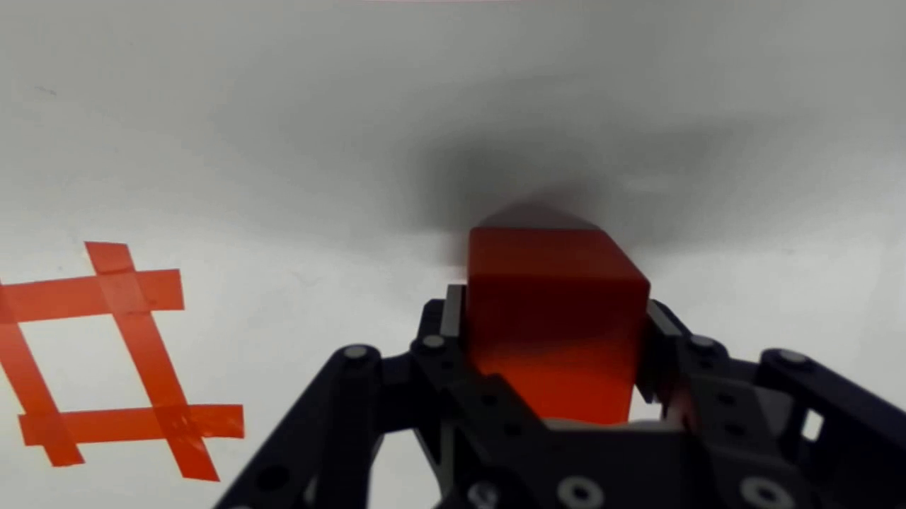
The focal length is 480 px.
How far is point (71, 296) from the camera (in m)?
0.208
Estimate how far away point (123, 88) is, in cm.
17.5
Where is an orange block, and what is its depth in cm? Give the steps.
Pixel: (566, 389)
Opposite edges: (466, 308), (647, 322)
Apparent size = sqrt((647 - 466)**2 + (322 - 308)**2) = 182 px
Actual size ~ 5.1 cm
Distance = focal length * actual size / apparent size = 480 * 5.1 / 182 = 13.5 cm
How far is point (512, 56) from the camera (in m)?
0.160
